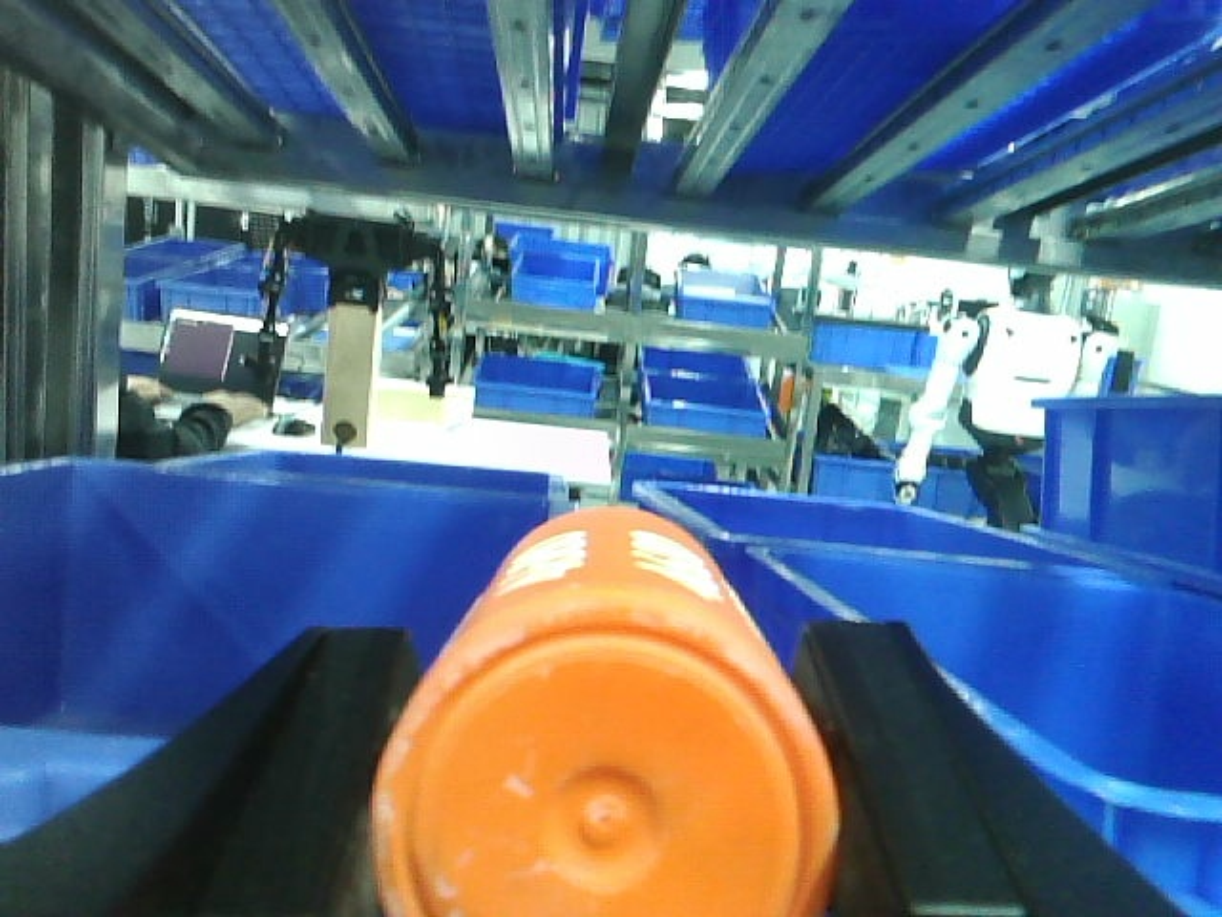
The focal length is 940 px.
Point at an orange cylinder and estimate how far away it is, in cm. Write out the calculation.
Location: (611, 805)
Edges: (403, 711), (806, 711)
Apparent span = 806 − 403 = 403 px
Real span ≈ 3.8 cm
Depth = focal length × real span ÷ apparent span = 940 × 3.8 ÷ 403 = 8.9 cm
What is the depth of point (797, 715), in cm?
9.0
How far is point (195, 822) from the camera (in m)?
0.079
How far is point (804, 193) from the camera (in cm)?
101.5
